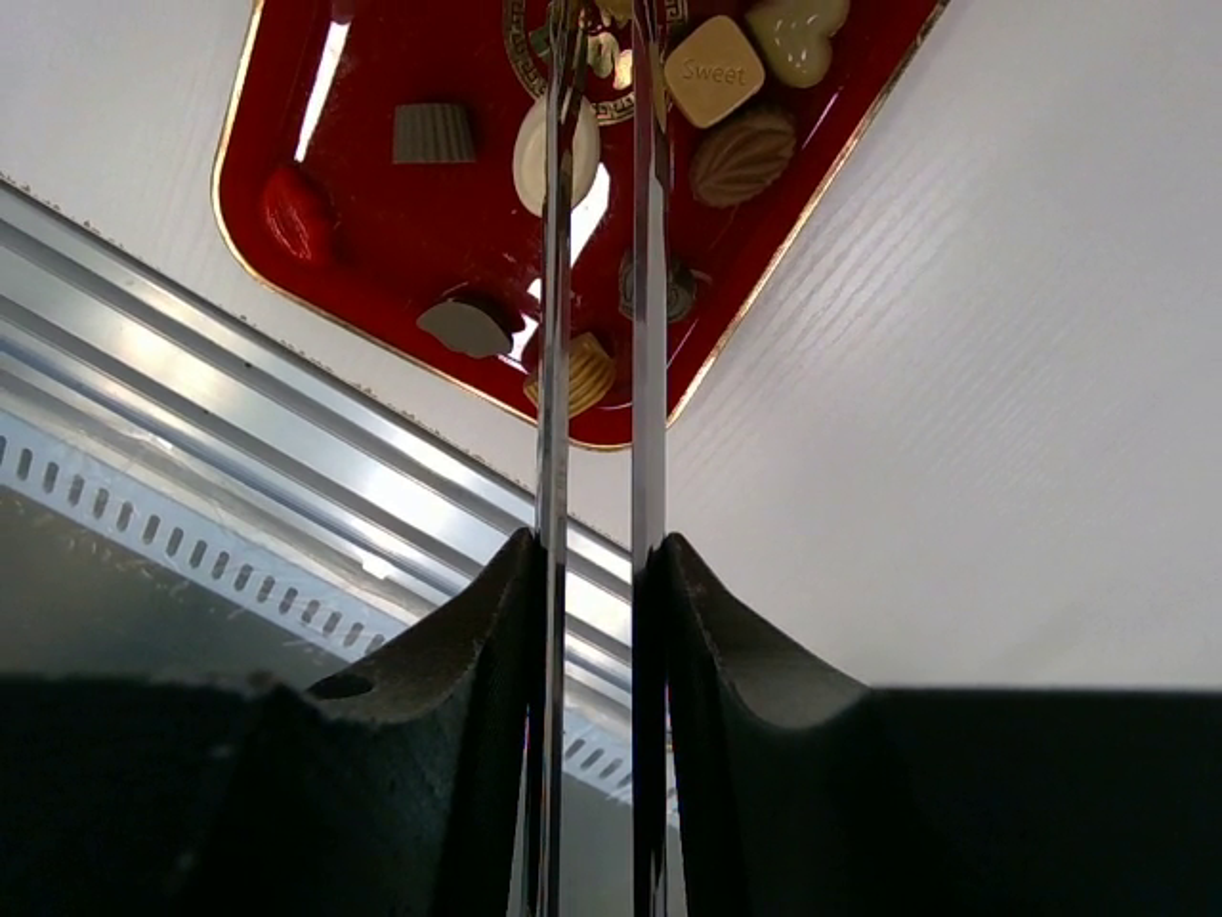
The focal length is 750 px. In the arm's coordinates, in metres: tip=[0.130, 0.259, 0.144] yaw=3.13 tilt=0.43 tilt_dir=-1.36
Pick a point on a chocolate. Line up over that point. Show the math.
Chocolate: at (745, 153)
Spot straight below the gripper: (642, 350)
Offset right in the picture ≈ 0.029 m
Offset up in the picture ≈ 0.066 m
Picture right, in the arm's axes = (cos(yaw), sin(yaw)) = (cos(3.13), sin(3.13)) = (-1.000, 0.012)
Picture up, in the arm's axes = (-sin(yaw), cos(yaw)) = (-0.012, -1.000)
Move = offset right × picture right + offset up × picture up = 0.029 × (-1.000, 0.012) + 0.066 × (-0.012, -1.000) = (-0.030, -0.066) m
Target = tip + move = (0.130, 0.259) + (-0.030, -0.066) = (0.100, 0.193) m
Length of the move = √((-0.030)² + (-0.066)²) = 0.072 m
Already lined up (within 0.02 m)? 0.072 ≥ 0.02, so no
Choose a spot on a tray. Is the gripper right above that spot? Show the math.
Tray: at (363, 237)
Spot straight below the gripper: (642, 350)
Offset right in the picture ≈ -0.096 m
Offset up in the picture ≈ 0.036 m
Picture right, in the arm's axes = (cos(yaw), sin(yaw)) = (cos(3.13), sin(3.13)) = (-1.000, 0.012)
Picture up, in the arm's axes = (-sin(yaw), cos(yaw)) = (-0.012, -1.000)
Move = offset right × picture right + offset up × picture up = -0.096 × (-1.000, 0.012) + 0.036 × (-0.012, -1.000) = (0.096, -0.037) m
Target = tip + move = (0.130, 0.259) + (0.096, -0.037) = (0.226, 0.222) m
Length of the move = √(0.096² + (-0.037)²) = 0.103 m
Lined up (within 0.02 m)? 0.103 ≥ 0.02, so no
